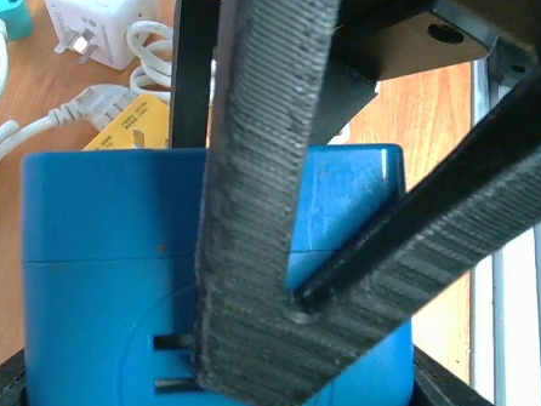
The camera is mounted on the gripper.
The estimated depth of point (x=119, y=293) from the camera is 2.6 inches.
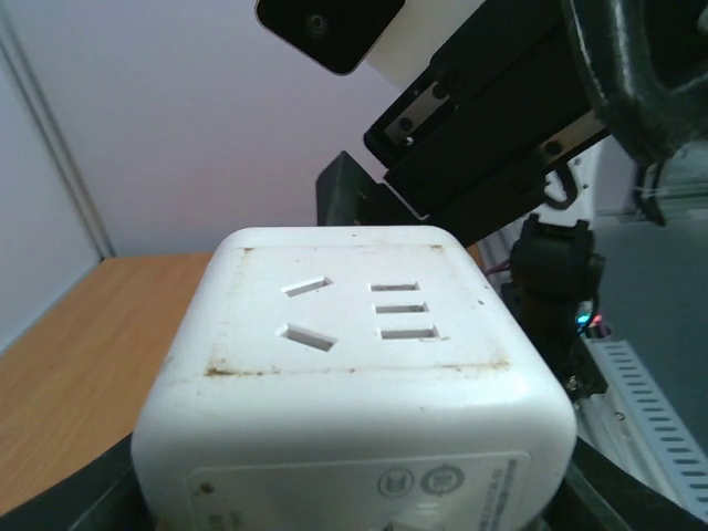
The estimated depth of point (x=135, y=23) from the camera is 25.8 inches.
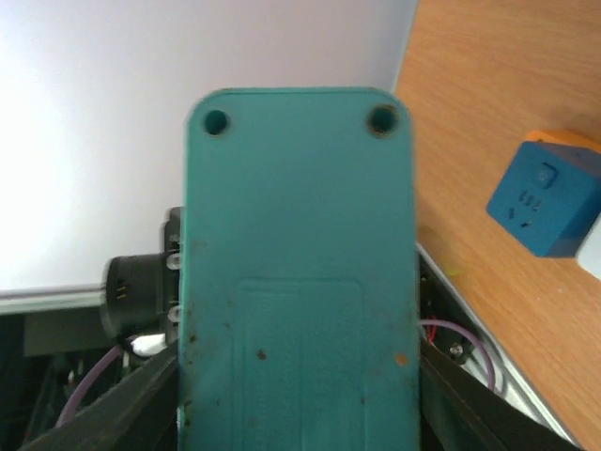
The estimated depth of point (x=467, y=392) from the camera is 2.7 inches.
